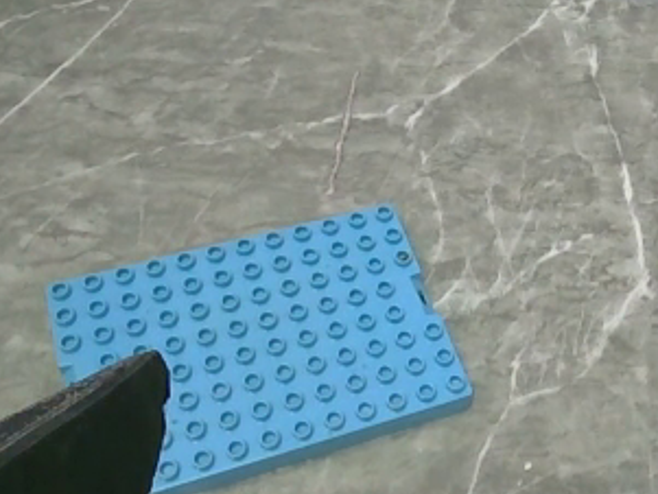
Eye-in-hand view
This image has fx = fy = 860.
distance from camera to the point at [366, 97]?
Estimated at 57.2 cm.
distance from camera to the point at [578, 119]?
Estimated at 56.3 cm.
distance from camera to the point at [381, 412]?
Estimated at 42.4 cm.
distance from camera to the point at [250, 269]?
Estimated at 47.1 cm.
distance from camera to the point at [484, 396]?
Estimated at 44.8 cm.
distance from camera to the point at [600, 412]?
Estimated at 44.2 cm.
